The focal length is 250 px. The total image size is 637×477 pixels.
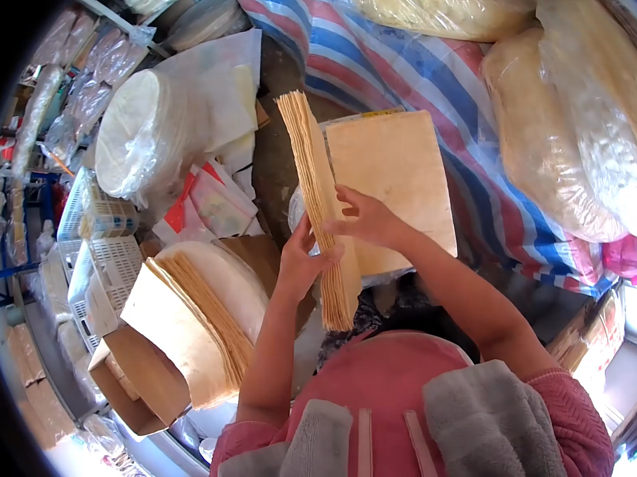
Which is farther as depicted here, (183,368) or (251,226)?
(251,226)

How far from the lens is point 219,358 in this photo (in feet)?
1.808

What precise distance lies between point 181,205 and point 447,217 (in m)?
1.188

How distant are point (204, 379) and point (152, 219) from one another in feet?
3.162

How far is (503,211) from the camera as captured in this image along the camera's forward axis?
67.9 cm

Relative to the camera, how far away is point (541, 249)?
54.8cm

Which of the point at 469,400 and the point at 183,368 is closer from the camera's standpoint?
the point at 469,400

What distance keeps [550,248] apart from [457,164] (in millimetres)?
482

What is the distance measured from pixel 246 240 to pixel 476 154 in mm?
830

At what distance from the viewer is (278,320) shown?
334 millimetres

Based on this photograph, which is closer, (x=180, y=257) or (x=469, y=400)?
(x=469, y=400)

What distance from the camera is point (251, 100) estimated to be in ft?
3.581

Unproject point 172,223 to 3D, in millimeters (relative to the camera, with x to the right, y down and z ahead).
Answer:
(-833, -87, 1213)

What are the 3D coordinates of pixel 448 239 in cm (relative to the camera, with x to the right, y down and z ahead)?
(34.0, 0.1, 58.3)

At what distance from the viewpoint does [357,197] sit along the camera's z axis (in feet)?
1.200

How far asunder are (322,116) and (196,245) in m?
1.058

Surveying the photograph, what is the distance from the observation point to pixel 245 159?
3.742 ft

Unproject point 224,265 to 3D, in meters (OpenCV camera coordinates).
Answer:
(-0.264, 0.074, 0.646)

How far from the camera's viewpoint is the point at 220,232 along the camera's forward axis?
1159mm

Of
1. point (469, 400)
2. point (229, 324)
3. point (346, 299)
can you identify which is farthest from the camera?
point (229, 324)

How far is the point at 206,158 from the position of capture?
1.113 metres

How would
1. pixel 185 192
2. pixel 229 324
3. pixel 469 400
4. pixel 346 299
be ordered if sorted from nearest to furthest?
pixel 469 400, pixel 346 299, pixel 229 324, pixel 185 192

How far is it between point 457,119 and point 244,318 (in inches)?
33.12
